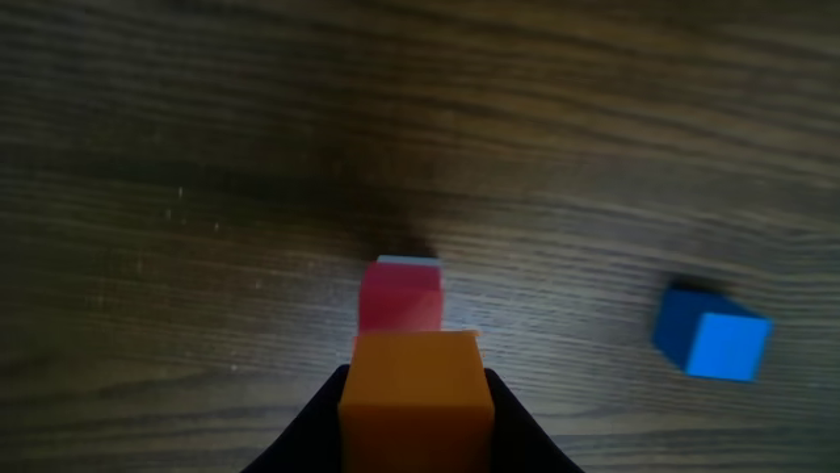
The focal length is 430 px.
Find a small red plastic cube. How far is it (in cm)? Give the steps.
Pixel: (400, 296)
Opposite edges: (360, 294), (442, 294)
Apparent span = 442 − 360 = 82 px
Physical span ≈ 2.5 cm
Distance from the camera = focal length × physical span ÷ apparent span = 430 × 2.5 ÷ 82 = 13.1 cm
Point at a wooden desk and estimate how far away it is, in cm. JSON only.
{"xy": [197, 158], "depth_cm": 17.1}
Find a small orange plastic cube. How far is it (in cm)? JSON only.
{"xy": [416, 401], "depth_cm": 7.2}
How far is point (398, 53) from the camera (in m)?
0.162
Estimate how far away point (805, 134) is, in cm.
16.8
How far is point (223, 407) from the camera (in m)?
0.196
